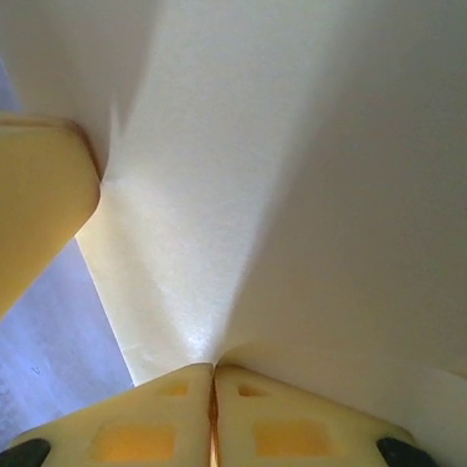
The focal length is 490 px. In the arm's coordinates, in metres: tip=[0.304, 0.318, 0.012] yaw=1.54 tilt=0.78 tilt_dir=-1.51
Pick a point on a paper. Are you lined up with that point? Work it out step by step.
Paper: pixel (330, 98)
Going straight down, the gripper lands at: (223, 383)
Error right in the picture ~ 0.016 m
Error up in the picture ~ 0.060 m
Picture right, in the arm's axes = (cos(yaw), sin(yaw)) = (cos(1.54), sin(1.54)) = (0.031, 1.000)
Picture up, in the arm's axes = (-sin(yaw), cos(yaw)) = (-1.000, 0.031)
Move = error right * picture right + error up * picture up = 0.016 * (0.031, 1.000) + 0.060 * (-1.000, 0.031) = (-0.060, 0.018) m
Target = tip + move = (0.304, 0.318) + (-0.060, 0.018) = (0.244, 0.336) m
Length of the move = sqrt((-0.060)**2 + 0.018**2) = 0.063 m
Lined up (within 0.02 m)? 0.063 >= 0.02, so no
